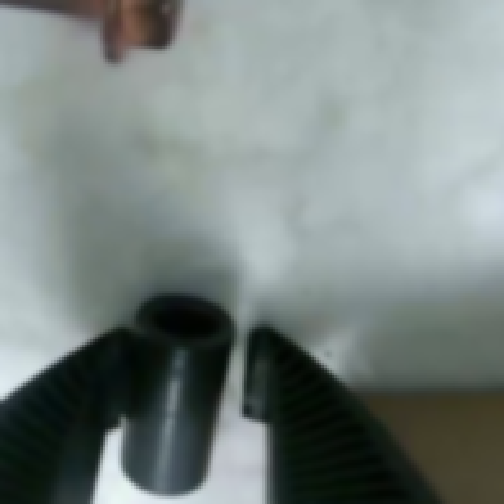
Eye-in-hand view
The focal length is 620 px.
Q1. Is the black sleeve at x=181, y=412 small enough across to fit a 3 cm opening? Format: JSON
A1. {"answer": true}

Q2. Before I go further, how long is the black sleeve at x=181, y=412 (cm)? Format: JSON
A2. {"answer_cm": 4.1}

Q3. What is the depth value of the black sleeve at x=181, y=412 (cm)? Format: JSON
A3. {"answer_cm": 11.5}

